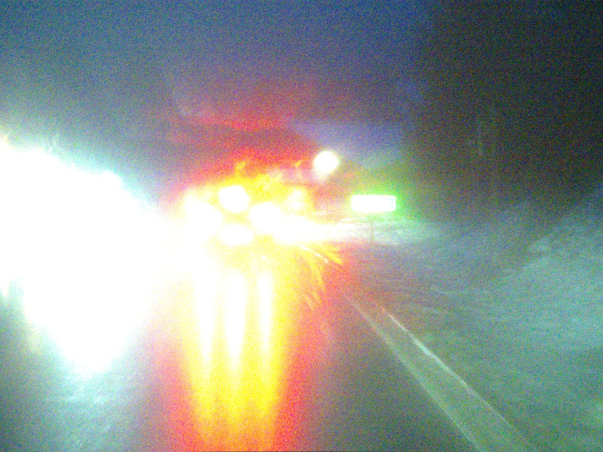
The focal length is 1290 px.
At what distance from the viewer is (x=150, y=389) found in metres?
10.4

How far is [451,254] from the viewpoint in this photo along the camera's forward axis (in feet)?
106

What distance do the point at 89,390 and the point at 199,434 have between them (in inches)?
96.2

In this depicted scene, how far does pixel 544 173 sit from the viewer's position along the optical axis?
27.9 m

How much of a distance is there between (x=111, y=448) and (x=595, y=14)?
1795 cm

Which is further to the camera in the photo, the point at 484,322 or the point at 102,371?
the point at 484,322

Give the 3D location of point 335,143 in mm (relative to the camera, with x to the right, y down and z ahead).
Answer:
(1064, -2536, 39952)

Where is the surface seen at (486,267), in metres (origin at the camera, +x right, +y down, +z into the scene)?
(3.75, 0.83, 26.27)

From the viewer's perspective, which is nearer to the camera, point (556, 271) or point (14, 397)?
point (14, 397)

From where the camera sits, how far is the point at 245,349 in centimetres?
2918

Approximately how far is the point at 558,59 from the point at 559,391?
15.5 meters

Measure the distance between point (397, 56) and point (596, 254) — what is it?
1313cm

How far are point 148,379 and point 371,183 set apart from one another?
2136 cm

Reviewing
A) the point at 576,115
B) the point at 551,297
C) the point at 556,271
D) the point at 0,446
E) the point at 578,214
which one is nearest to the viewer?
the point at 0,446

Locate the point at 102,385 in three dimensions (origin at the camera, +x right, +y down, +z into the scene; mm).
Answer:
(-1615, 1286, 10463)

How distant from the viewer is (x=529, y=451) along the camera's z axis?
759 centimetres

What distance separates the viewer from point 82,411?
30.6 feet

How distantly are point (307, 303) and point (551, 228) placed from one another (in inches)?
404

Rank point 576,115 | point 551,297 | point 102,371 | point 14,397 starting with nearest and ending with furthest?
1. point 14,397
2. point 102,371
3. point 551,297
4. point 576,115

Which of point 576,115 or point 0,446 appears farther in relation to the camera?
point 576,115

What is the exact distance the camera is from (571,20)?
25779mm

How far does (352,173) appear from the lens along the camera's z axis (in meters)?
40.0

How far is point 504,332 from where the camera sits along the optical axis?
1539cm
